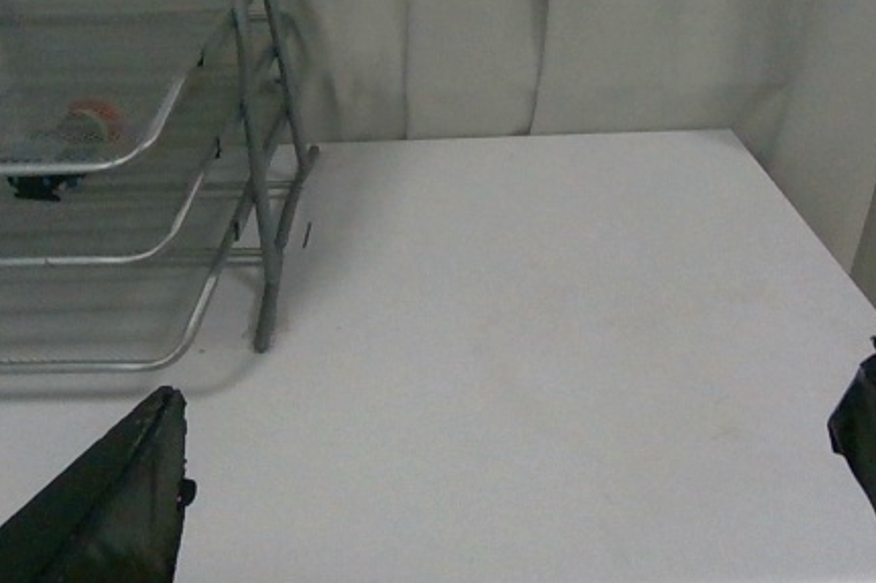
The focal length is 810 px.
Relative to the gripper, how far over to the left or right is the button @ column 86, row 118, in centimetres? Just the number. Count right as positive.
-19.6
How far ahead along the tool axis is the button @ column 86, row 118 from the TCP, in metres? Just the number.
0.343
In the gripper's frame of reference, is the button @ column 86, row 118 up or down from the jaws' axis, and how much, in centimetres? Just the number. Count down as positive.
11.4
